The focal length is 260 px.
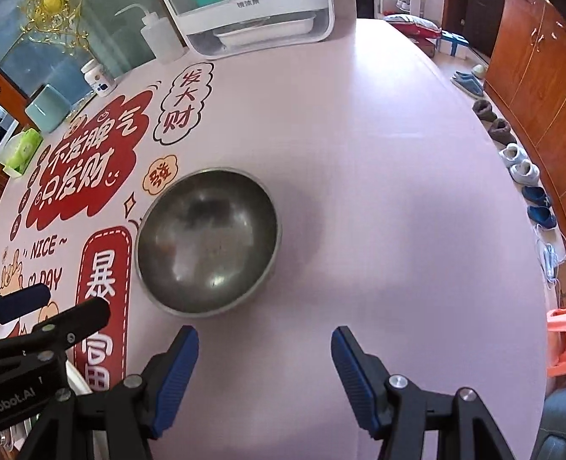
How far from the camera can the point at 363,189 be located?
22.8cm

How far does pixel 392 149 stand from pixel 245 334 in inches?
8.91

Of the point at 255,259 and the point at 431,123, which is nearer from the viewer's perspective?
the point at 255,259

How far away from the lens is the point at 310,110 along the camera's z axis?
282mm

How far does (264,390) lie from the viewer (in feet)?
0.555

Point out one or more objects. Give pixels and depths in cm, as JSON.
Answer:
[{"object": "bowl", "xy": [207, 242], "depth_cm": 19.0}, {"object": "tablecloth", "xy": [369, 175], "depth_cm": 23.4}]

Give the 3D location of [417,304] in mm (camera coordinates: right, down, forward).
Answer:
(108, 56, 179)

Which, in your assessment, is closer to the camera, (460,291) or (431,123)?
(460,291)

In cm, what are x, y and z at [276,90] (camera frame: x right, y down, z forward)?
(-0.6, -18.8, 31.0)

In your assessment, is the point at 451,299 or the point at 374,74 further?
the point at 374,74

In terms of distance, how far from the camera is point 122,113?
0.374m

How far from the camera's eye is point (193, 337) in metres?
0.104

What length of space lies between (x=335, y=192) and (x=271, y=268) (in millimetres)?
113

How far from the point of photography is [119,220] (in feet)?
0.860

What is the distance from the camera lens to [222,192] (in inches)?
7.40

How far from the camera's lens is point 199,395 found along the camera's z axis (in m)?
0.172

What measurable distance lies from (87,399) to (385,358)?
18.8 centimetres

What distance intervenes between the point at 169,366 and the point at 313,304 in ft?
0.438
